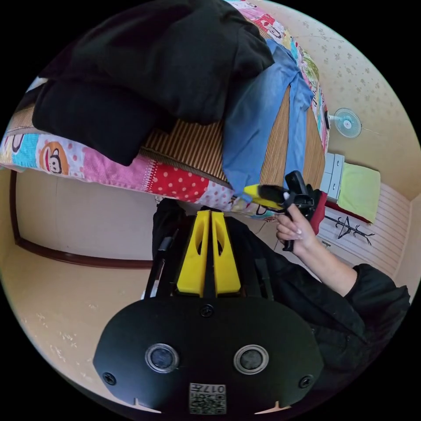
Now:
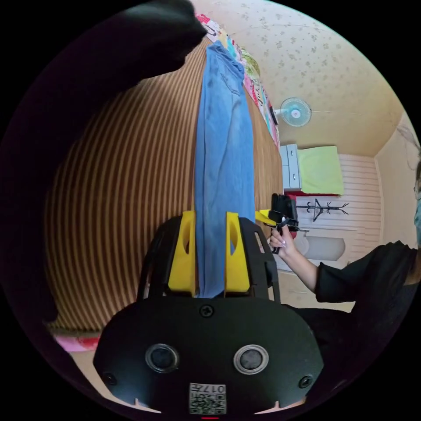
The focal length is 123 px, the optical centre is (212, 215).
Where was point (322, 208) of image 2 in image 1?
[349, 229]
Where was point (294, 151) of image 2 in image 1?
[340, 162]
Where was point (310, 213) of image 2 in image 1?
[337, 229]
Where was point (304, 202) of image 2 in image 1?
[335, 216]
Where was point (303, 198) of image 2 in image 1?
[336, 212]
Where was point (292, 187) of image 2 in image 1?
[329, 196]
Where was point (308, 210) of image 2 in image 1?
[337, 225]
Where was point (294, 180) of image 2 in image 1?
[333, 189]
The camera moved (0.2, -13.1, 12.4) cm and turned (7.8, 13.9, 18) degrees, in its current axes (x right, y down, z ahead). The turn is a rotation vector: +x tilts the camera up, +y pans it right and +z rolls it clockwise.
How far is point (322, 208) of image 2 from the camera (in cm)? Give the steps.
Same point in image 1: (349, 229)
Lens distortion: too large to triangulate
Depth ≈ 180.5 cm
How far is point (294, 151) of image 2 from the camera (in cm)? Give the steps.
Same point in image 1: (340, 162)
Lens distortion: too large to triangulate
Depth ≈ 172.2 cm
